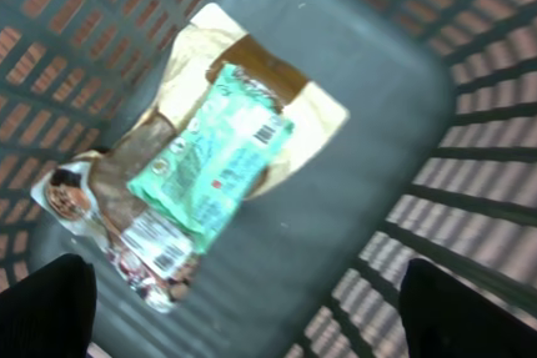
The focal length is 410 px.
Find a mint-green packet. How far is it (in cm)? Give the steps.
Location: (192, 183)
Endpoints: (166, 218), (268, 93)
Span in the image = √((268 - 166)² + (218 - 93)²) = 161 px
True span ≈ 12.4 cm
Distance = focal length · true span / span in the image = 410 · 12.4 / 161 = 31.6 cm
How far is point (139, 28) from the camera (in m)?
0.29
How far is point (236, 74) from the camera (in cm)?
32.5
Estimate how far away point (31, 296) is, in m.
0.07
